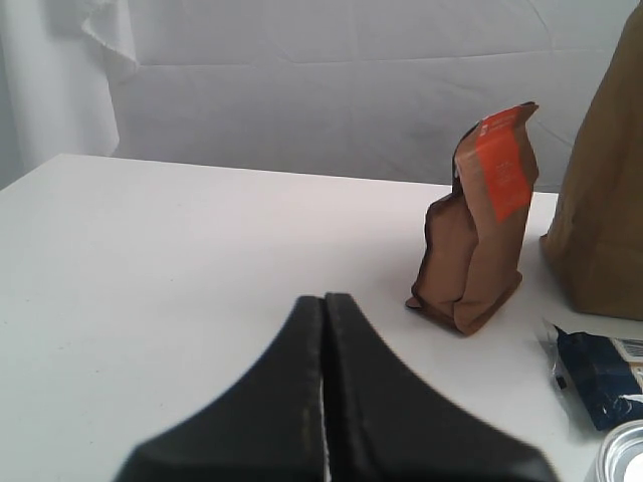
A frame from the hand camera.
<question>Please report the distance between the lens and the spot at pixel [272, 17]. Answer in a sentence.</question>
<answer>It's 78.0 cm away.</answer>
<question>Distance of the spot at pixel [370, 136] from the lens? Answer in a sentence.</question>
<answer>It's roughly 85.3 cm from the lens.</answer>
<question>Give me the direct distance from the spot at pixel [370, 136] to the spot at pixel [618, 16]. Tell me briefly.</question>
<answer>Somewhere around 40.0 cm.</answer>
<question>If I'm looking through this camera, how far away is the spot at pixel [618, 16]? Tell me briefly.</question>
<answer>Maybe 72.7 cm.</answer>
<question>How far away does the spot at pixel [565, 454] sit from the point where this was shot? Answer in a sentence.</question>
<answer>It's 31.7 cm away.</answer>
